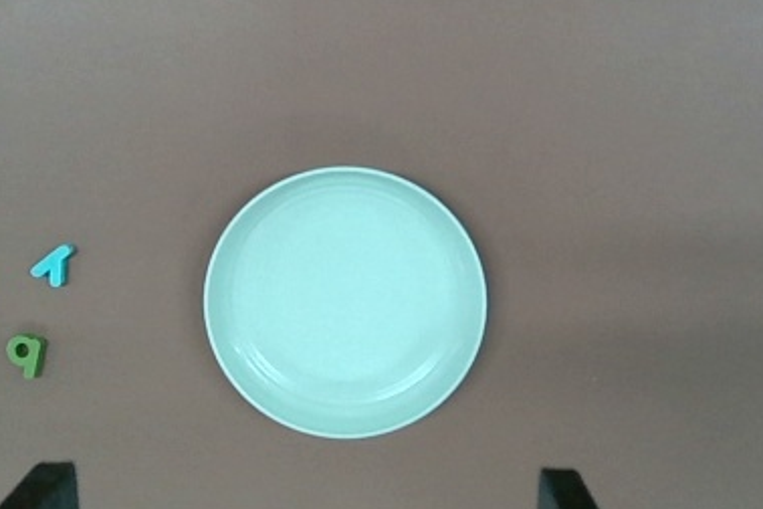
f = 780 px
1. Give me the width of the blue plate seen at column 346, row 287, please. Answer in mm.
That'd be about 197 millimetres.
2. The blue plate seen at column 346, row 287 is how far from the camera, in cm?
Approximately 56.5 centimetres.
